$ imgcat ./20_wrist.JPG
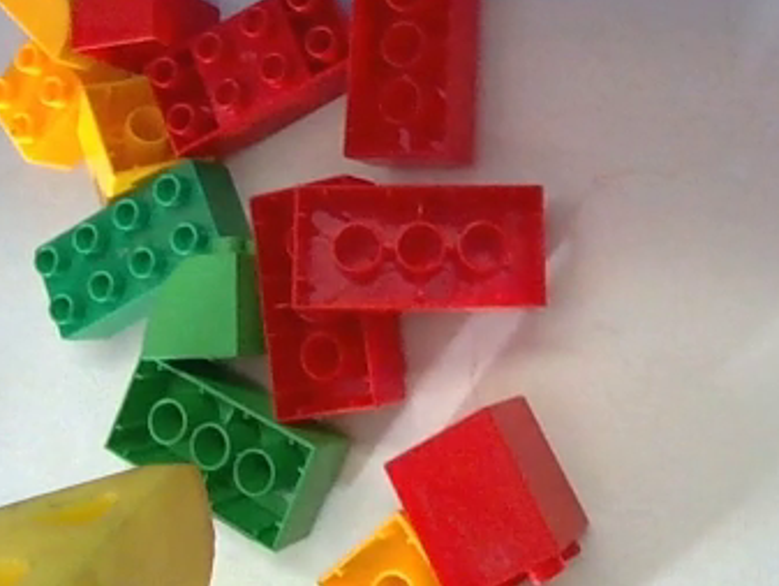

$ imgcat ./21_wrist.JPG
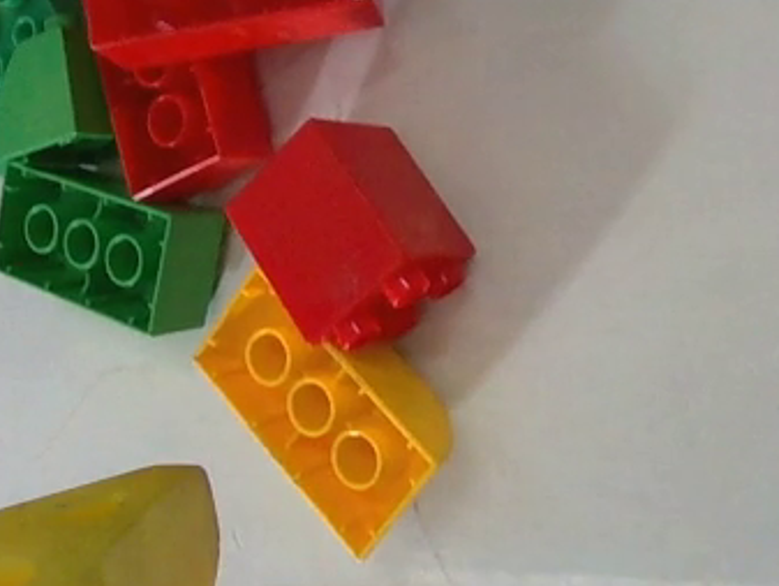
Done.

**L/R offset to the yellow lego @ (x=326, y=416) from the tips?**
left: 4.6 cm

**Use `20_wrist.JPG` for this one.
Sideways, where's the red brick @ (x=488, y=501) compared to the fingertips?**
left: 0.9 cm

